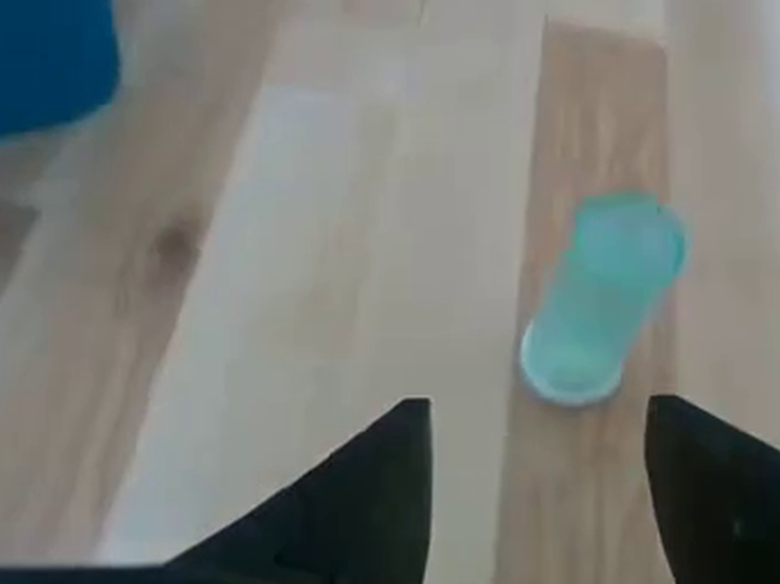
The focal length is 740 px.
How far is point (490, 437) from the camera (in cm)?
18.3
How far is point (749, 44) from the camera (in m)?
0.27
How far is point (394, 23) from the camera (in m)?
0.25
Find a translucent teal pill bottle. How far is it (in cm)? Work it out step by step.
Pixel: (601, 296)
Endpoints: (552, 278), (646, 318)
Apparent span = sqrt((646 - 552)^2 + (318 - 278)^2) = 102 px
Actual span: about 2.2 cm
Depth = focal length * actual span / apparent span = 740 * 2.2 / 102 = 16.0 cm
